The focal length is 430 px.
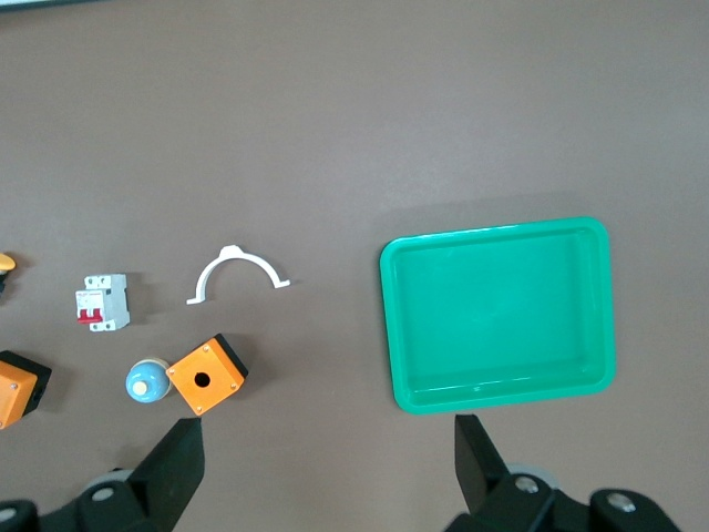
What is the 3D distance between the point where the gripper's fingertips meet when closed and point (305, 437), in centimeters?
54.2

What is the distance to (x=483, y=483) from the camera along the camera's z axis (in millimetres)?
114

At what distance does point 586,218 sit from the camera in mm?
613

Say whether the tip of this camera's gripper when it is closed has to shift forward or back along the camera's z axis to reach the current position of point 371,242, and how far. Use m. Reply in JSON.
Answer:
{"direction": "forward", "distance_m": 0.472}

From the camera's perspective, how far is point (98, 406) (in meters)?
0.65

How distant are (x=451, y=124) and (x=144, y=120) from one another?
0.44 meters

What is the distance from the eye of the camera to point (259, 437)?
2.167 feet

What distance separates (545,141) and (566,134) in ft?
0.11

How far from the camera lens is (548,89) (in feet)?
2.03

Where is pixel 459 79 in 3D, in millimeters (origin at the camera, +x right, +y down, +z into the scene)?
(147, -272, 616)

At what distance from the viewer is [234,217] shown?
2.061ft

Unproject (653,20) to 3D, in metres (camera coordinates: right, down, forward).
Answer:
(0.426, -0.356, 0.613)

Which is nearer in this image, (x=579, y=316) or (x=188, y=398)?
(x=188, y=398)

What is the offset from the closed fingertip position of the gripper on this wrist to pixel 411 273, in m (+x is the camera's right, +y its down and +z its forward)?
(0.092, -0.052, 0.476)

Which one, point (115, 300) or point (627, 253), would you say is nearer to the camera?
point (115, 300)

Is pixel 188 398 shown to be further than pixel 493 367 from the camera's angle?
No

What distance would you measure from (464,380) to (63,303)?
61.6 centimetres

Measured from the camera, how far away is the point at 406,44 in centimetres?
61.0

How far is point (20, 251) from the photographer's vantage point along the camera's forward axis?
626 millimetres

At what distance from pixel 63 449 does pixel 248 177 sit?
1.664 ft

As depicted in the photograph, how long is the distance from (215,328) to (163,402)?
0.468 ft

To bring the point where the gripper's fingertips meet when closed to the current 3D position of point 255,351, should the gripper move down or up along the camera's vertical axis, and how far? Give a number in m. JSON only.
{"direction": "down", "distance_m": 0.067}

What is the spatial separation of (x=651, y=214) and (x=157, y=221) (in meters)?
0.74

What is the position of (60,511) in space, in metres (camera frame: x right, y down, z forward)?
(-0.074, 0.061, 0.106)

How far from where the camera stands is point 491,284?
0.64m
